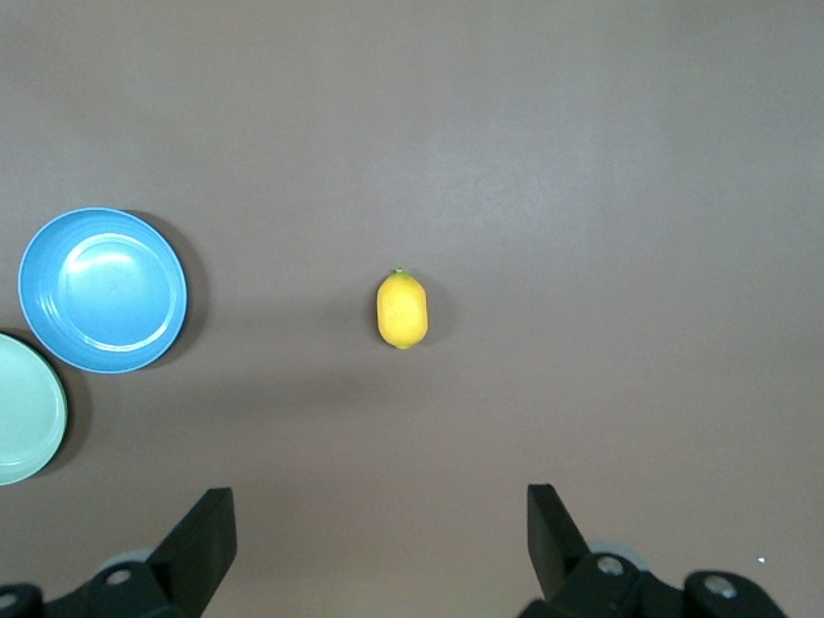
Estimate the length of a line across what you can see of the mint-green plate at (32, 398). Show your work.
True size ≈ 15.8 cm
Opposite edges: (33, 350), (33, 474)
Size in pixels = 474 − 350 = 124 px
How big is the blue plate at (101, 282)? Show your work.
True size ≈ 19.6 cm
Opposite edges: (42, 229), (164, 351)
Size in pixels = √((164 − 42)² + (351 − 229)²) = 173 px
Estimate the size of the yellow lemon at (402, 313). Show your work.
True size ≈ 9.1 cm
Opposite edges: (402, 269), (402, 348)
Size in pixels = 348 − 269 = 79 px
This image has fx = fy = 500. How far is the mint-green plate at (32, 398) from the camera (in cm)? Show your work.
Distance from the camera = focal length × true size / size in pixels = 500 × 15.8 / 124 = 63.7 cm
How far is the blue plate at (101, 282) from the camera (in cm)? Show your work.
Distance from the camera = focal length × true size / size in pixels = 500 × 19.6 / 173 = 56.6 cm
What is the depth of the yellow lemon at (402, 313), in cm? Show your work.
Distance from the camera = focal length × true size / size in pixels = 500 × 9.1 / 79 = 57.6 cm
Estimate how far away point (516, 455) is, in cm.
63.7
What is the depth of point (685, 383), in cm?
62.3
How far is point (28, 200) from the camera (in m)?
0.59
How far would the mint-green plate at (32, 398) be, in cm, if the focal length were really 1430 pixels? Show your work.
Distance from the camera = focal length × true size / size in pixels = 1430 × 15.8 / 124 = 182.2 cm
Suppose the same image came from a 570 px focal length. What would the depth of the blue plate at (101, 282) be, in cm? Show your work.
Distance from the camera = focal length × true size / size in pixels = 570 × 19.6 / 173 = 64.6 cm
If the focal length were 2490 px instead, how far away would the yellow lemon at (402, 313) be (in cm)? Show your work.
Distance from the camera = focal length × true size / size in pixels = 2490 × 9.1 / 79 = 286.8 cm
